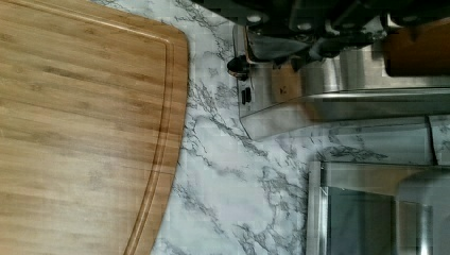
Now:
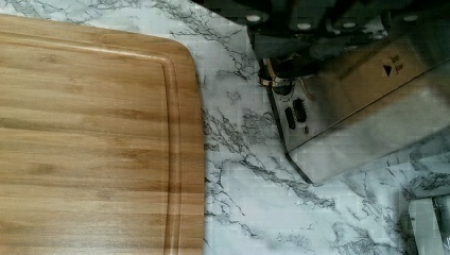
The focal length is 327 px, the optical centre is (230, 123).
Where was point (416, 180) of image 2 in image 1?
[329, 148]
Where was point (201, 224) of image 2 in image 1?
[177, 153]
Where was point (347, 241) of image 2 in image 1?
[270, 179]
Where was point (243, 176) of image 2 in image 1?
[210, 128]
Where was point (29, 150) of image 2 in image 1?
[75, 92]
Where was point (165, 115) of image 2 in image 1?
[163, 81]
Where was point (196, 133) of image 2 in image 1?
[182, 96]
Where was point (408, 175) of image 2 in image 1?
[323, 144]
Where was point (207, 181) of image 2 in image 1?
[185, 127]
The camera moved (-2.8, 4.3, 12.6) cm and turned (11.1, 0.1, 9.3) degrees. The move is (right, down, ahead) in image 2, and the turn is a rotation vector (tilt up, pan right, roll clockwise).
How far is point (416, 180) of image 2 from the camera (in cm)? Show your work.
Same point in image 1: (329, 148)
Lens distortion: small
Corrected for the turn = (329, 148) rotated by (-11.1, -0.1, -9.3) degrees = (339, 196)
Shift in x = 339 − 416 = -77 px
Pixels from centre = 339 − 230 = 109 px
Depth = (focal length × move right − pixels from centre × move ahead) ÷ shift = (327 × (-2.8) − 109 × 12.6) ÷ (-77) = (-915.6 − 1373.4) ÷ (-77) = -2289 ÷ (-77) = 29.7 cm
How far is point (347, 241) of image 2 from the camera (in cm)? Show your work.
Same point in image 1: (270, 179)
Lens distortion: small
Corrected for the turn = (270, 179) rotated by (-11.1, -0.1, -9.3) degrees = (286, 239)
Shift in x = 286 − 347 = -61 px
Pixels from centre = 286 − 230 = 56 px
Depth = (focal length × move right − pixels from centre × move ahead) ÷ shift = (327 × (-2.8) − 56 × 12.6) ÷ (-61) = (-915.6 − 705.6) ÷ (-61) = -1621.2 ÷ (-61) = 26.6 cm
